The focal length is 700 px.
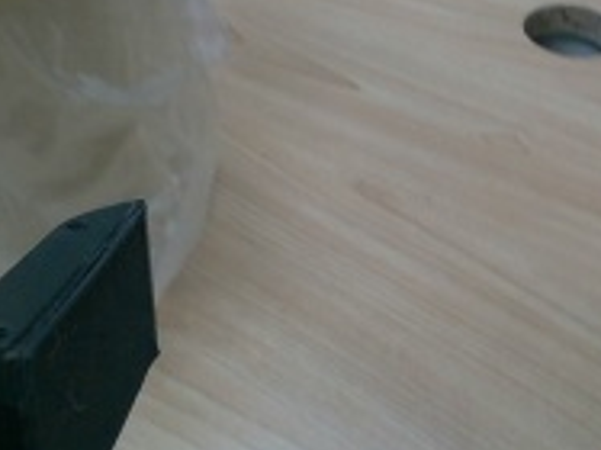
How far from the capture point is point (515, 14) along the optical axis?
1.185ft

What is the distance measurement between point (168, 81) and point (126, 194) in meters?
0.039

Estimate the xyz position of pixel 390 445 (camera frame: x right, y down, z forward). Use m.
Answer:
(0.027, 0.065, 0.209)

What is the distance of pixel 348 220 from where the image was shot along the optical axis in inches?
10.58

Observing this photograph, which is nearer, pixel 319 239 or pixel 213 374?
pixel 213 374

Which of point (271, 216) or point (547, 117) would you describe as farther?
point (547, 117)

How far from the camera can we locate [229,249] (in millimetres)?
264

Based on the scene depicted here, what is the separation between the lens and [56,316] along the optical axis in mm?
71

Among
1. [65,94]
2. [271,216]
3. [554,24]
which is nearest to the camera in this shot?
[65,94]

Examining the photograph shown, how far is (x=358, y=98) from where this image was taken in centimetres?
31.9

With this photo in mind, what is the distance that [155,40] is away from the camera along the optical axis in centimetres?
19.4

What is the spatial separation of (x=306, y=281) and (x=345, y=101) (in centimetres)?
10.4

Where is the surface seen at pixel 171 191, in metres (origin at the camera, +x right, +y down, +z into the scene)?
(-0.041, -0.011, 0.229)

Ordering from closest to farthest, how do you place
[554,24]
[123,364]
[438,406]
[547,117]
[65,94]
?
[123,364]
[65,94]
[438,406]
[547,117]
[554,24]

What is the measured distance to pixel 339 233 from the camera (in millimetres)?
265

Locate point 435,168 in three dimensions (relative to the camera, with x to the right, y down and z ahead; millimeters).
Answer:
(56, -23, 285)

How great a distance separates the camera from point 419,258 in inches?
10.02

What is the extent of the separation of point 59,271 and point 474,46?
0.302 metres

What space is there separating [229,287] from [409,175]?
0.288 ft

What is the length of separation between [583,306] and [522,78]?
131 mm

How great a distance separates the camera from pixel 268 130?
0.308m

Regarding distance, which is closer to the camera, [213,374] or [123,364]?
[123,364]

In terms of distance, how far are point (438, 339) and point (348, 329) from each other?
0.030 m
